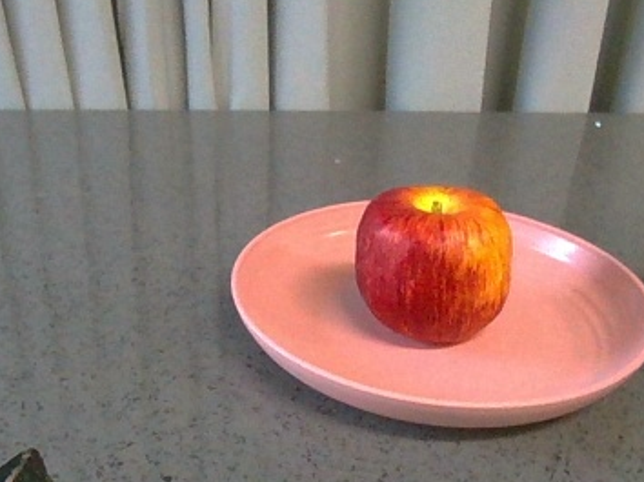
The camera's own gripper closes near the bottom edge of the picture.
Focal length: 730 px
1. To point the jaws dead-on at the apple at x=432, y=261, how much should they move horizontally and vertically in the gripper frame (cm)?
Go 5.5 cm right and 6.2 cm down.
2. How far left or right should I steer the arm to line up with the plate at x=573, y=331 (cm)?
It's 13.0 cm right.
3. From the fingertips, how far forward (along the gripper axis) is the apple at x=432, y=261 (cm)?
The apple at x=432, y=261: 18.7 cm.
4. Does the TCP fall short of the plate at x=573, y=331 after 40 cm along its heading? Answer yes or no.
No
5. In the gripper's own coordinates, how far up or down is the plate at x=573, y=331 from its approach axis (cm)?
You'd move 10.9 cm down.
